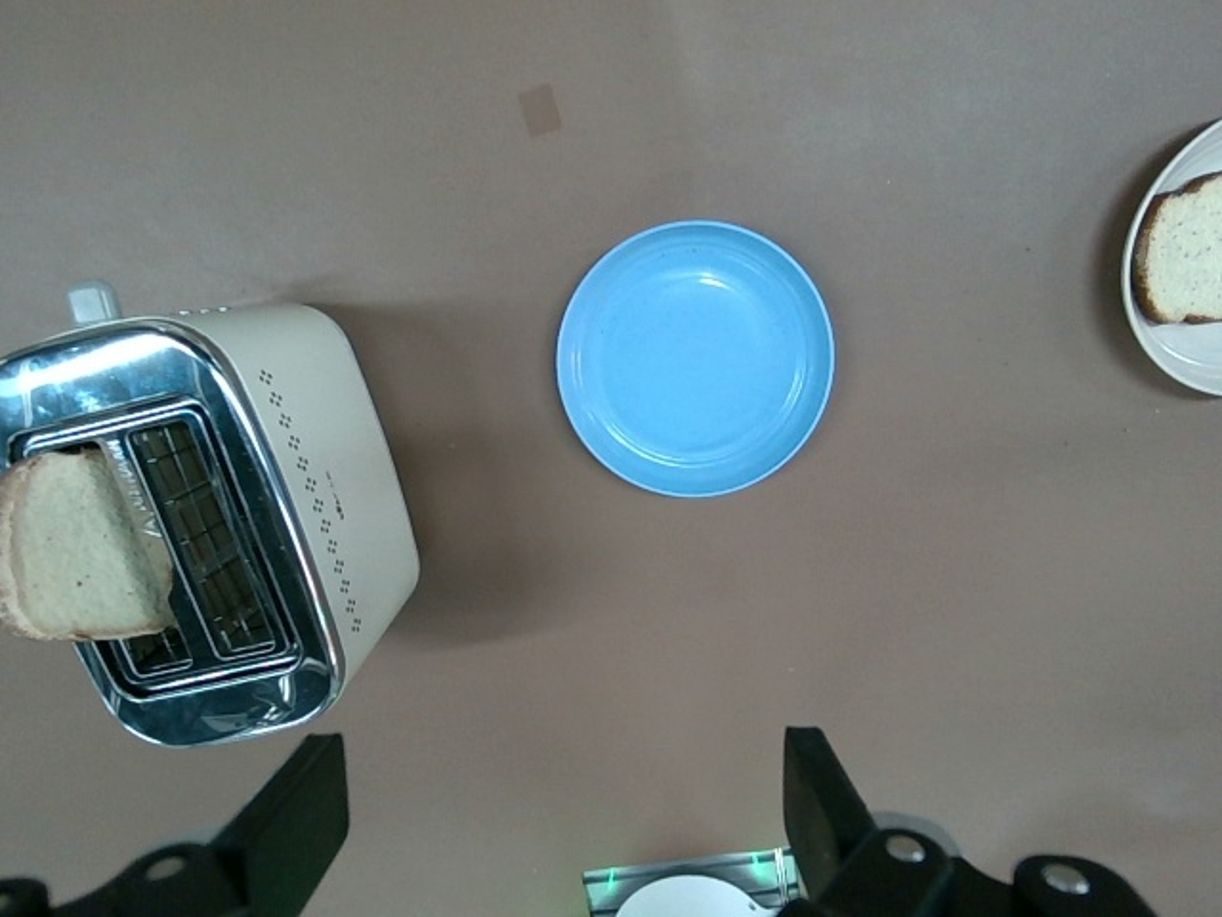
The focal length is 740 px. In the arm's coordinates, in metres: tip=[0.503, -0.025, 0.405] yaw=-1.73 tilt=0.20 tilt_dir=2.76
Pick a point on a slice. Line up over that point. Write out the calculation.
Slice: at (83, 577)
Going straight down, the gripper lands at: (626, 400)
Gap right in the image ≈ -0.280 m
Gap up in the image ≈ -0.052 m
Image right, in the arm's axes = (cos(yaw), sin(yaw)) = (cos(-1.73), sin(-1.73)) = (-0.159, -0.987)
Image up, in the arm's axes = (-sin(yaw), cos(yaw)) = (0.987, -0.159)
Move = gap right × image right + gap up × image up = -0.280 × (-0.159, -0.987) + (-0.052) × (0.987, -0.159) = (-0.007, 0.285) m
Goal = tip + move = (0.503, -0.025) + (-0.007, 0.285) = (0.496, 0.260) m
Length of the move = √((-0.007)² + 0.285²) = 0.285 m
Lined up before the move (within 0.02 m)? 0.285 ≥ 0.02, so no
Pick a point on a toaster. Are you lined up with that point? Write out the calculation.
Toaster: at (231, 419)
Going straight down, the gripper lands at: (626, 400)
Gap right in the image ≈ -0.203 m
Gap up in the image ≈ 0.026 m (measured parallel to the ground, though from here the point appears below the landing spot)
Image right, in the arm's axes = (cos(yaw), sin(yaw)) = (cos(-1.73), sin(-1.73)) = (-0.159, -0.987)
Image up, in the arm's axes = (-sin(yaw), cos(yaw)) = (0.987, -0.159)
Move = gap right × image right + gap up × image up = -0.203 × (-0.159, -0.987) + 0.026 × (0.987, -0.159) = (0.058, 0.196) m
Goal = tip + move = (0.503, -0.025) + (0.058, 0.196) = (0.561, 0.171) m
Length of the move = √(0.058² + 0.196²) = 0.204 m
Lined up (within 0.02 m)? 0.204 ≥ 0.02, so no
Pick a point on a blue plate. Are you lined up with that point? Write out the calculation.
Blue plate: at (697, 348)
Going straight down, the gripper lands at: (626, 400)
Gap right in the image ≈ 0.053 m
Gap up in the image ≈ 0.038 m
Image right, in the arm's axes = (cos(yaw), sin(yaw)) = (cos(-1.73), sin(-1.73)) = (-0.159, -0.987)
Image up, in the arm's axes = (-sin(yaw), cos(yaw)) = (0.987, -0.159)
Move = gap right × image right + gap up × image up = 0.053 × (-0.159, -0.987) + 0.038 × (0.987, -0.159) = (0.029, -0.058) m
Goal = tip + move = (0.503, -0.025) + (0.029, -0.058) = (0.532, -0.083) m
Length of the move = √(0.029² + (-0.058)²) = 0.065 m
Lined up (within 0.02 m)? 0.065 ≥ 0.02, so no
